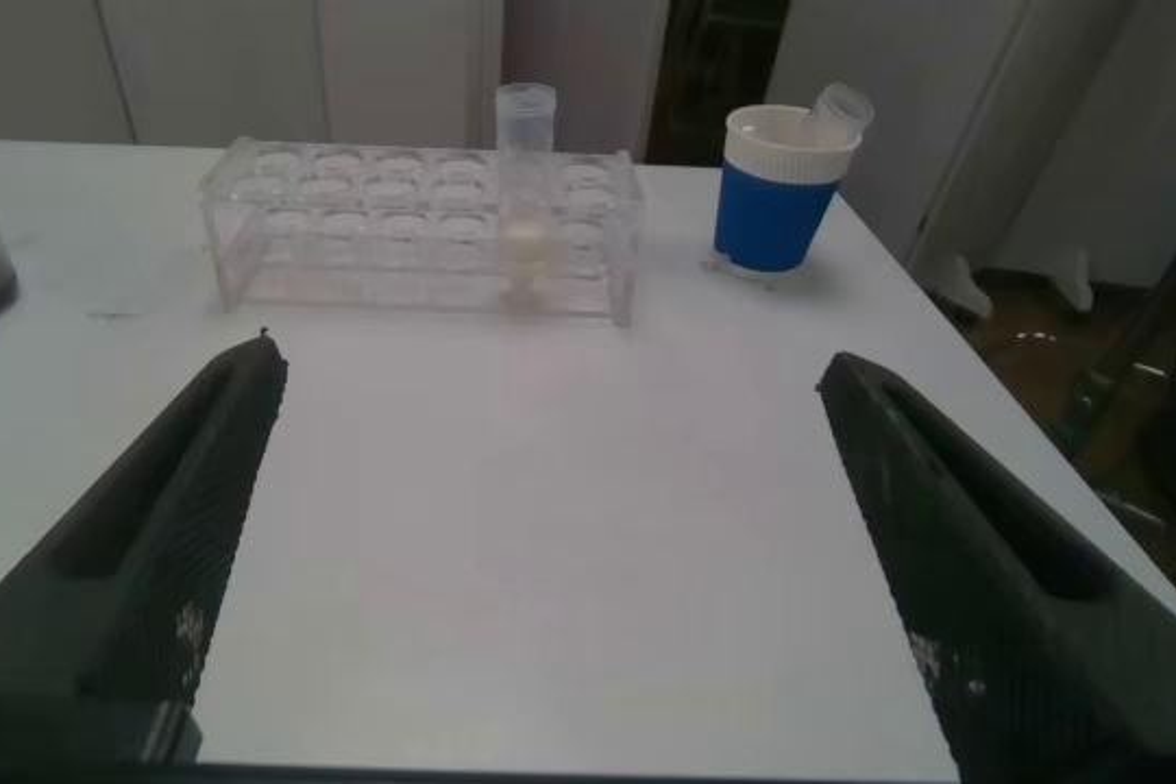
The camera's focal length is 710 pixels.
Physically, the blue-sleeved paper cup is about 10.2 cm in length.
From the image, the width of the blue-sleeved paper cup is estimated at 6.3 cm.
